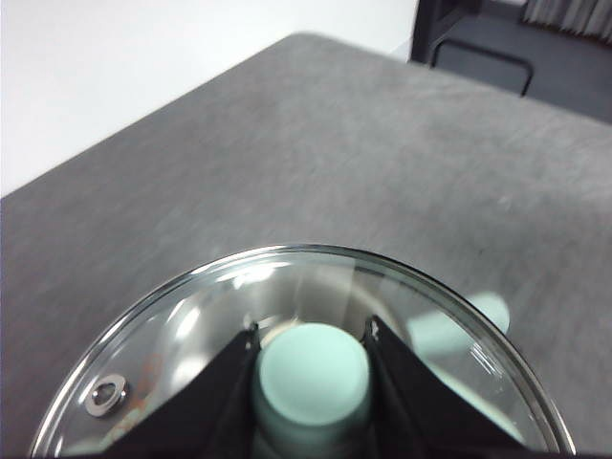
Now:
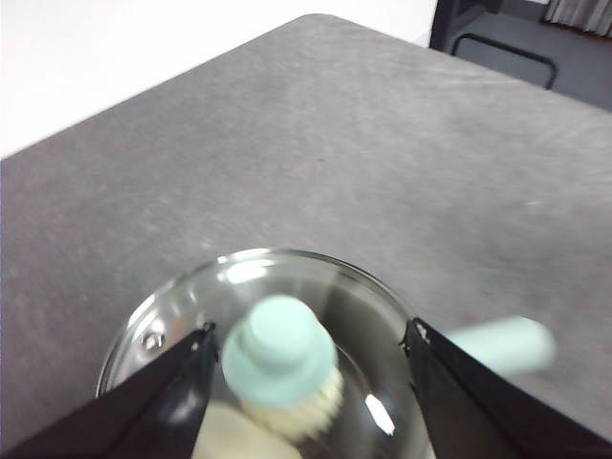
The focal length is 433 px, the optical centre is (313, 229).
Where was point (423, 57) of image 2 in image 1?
[401, 71]
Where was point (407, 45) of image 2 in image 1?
[386, 60]
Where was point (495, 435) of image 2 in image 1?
on the gripper
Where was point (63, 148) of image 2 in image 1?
[80, 171]
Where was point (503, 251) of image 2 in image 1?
[478, 243]
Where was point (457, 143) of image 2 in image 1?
[435, 149]
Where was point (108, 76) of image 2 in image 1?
[116, 104]
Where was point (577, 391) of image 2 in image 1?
[544, 360]
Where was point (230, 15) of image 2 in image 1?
[223, 41]
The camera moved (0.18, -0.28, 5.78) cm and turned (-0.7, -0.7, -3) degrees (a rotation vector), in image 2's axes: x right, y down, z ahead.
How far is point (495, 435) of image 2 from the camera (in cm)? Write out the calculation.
Same point in image 1: it moves with the camera, so can't triangulate
Depth by eye ≈ 7.3 cm
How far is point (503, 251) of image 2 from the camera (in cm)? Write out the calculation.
Same point in image 1: (478, 243)
Lens distortion: small
With the camera's turn undone = (478, 243) rotated by (0.7, 0.7, 3) degrees = (483, 247)
Shift in x = 483 − 503 = -20 px
Pixels from centre = 483 − 313 = 170 px
Depth = (focal length × move right − pixels from centre × move ahead) ÷ shift = (433 × 0.18 − 170 × 5.78) ÷ (-20) = (77.94 − 982.6) ÷ (-20) = -904.66 ÷ (-20) = 45.2 cm
